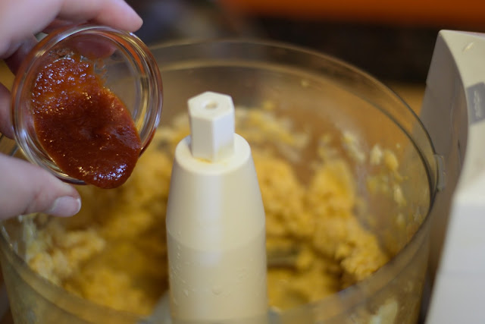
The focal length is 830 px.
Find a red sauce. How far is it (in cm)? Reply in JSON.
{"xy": [83, 124], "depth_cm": 32.5}
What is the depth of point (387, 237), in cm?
36.2
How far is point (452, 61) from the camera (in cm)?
31.5
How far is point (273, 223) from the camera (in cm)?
40.5
